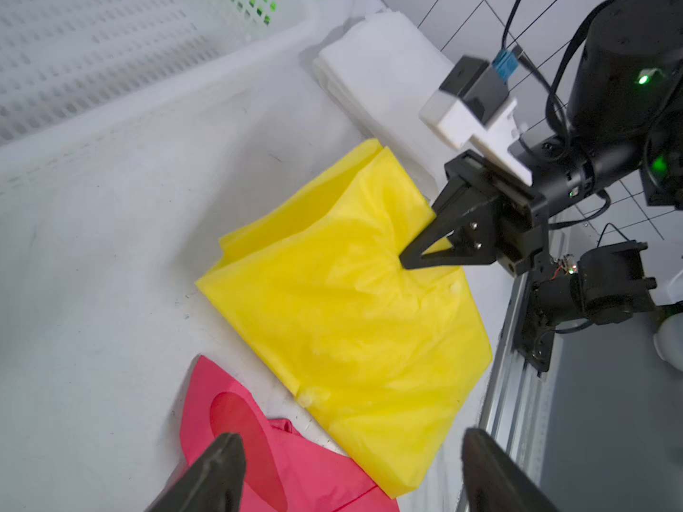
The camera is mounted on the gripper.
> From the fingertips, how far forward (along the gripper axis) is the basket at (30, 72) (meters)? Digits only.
0.231
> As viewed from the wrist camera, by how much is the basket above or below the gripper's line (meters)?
0.098 up
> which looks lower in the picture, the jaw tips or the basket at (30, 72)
the jaw tips
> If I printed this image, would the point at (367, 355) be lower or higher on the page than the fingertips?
higher
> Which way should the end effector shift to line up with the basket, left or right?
left
